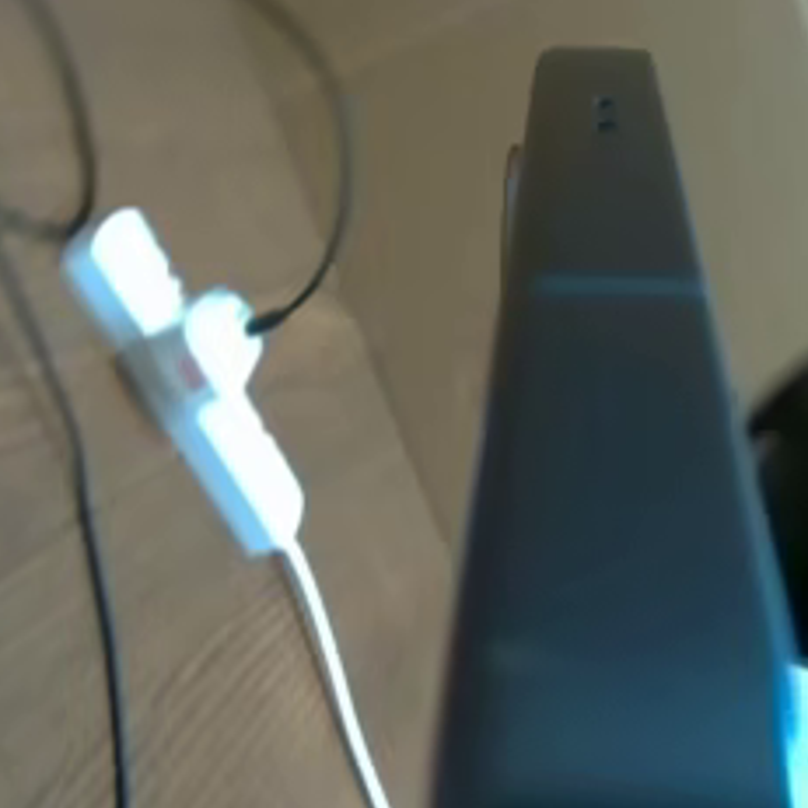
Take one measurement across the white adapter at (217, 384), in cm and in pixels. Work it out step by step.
Real span ≈ 20.2 cm
Edge pixels: (105, 217), (303, 513)
Span in pixels = √((303 − 105)² + (513 − 217)²) = 356 px
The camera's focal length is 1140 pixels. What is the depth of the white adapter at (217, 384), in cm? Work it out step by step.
Distance = focal length × real span ÷ span in pixels = 1140 × 20.2 ÷ 356 = 64.7 cm
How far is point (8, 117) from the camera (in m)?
0.58
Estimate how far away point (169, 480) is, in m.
0.62
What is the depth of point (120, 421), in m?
0.59
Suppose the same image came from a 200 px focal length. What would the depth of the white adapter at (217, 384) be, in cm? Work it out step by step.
Distance = focal length × real span ÷ span in pixels = 200 × 20.2 ÷ 356 = 11.3 cm
